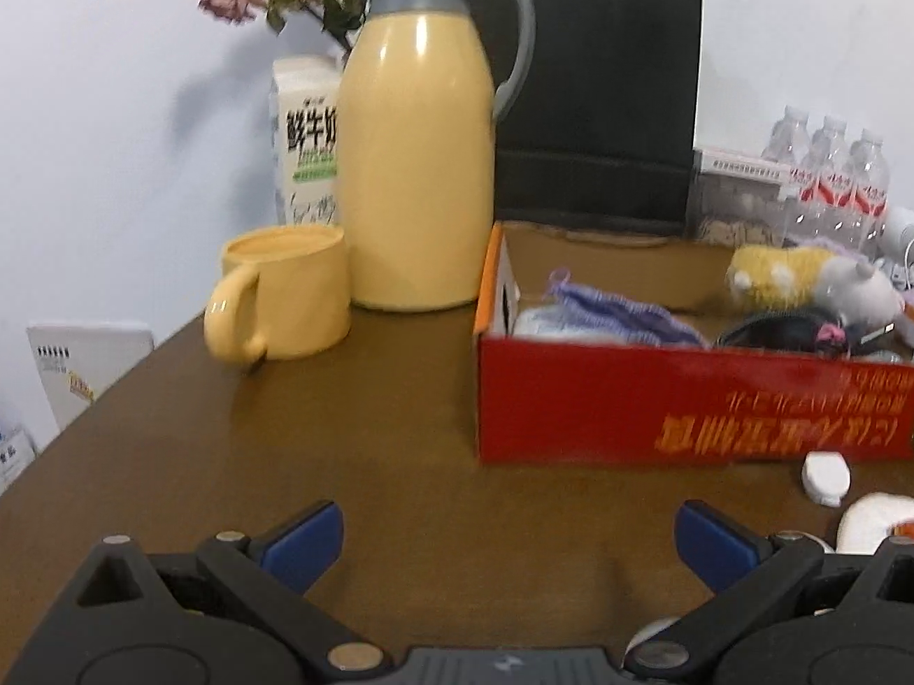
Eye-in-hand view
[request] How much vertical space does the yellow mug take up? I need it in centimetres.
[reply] 7.6
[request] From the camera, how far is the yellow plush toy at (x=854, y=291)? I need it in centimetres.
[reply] 29.1
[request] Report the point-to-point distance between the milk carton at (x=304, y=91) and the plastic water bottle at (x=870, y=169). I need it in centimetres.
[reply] 70.0
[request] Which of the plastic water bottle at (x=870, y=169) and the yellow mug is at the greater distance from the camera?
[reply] plastic water bottle
